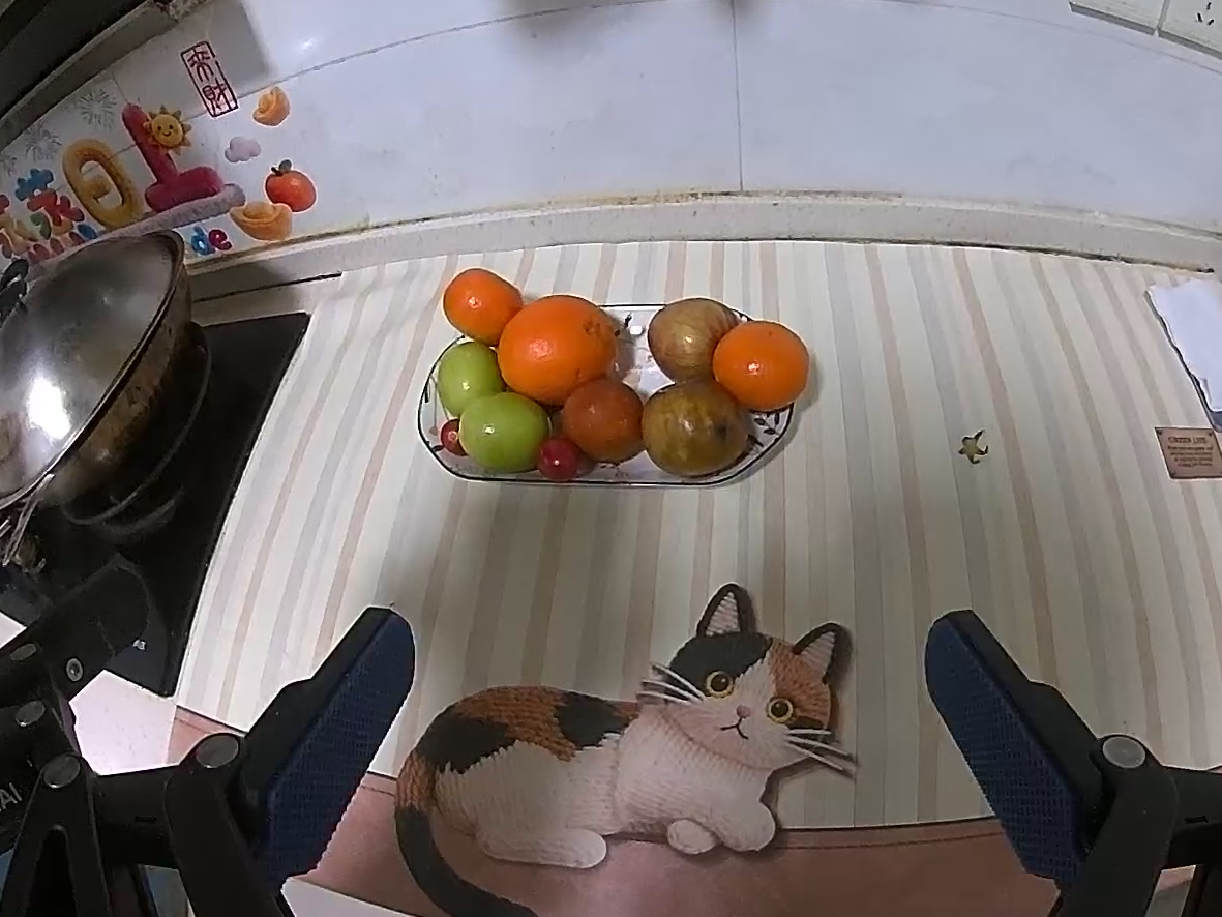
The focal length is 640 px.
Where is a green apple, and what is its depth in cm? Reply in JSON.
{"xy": [502, 429], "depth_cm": 40.7}
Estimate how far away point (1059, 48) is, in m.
0.369
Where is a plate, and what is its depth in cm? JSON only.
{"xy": [639, 475], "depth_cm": 42.9}
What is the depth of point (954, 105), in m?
0.437
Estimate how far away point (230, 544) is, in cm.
44.4
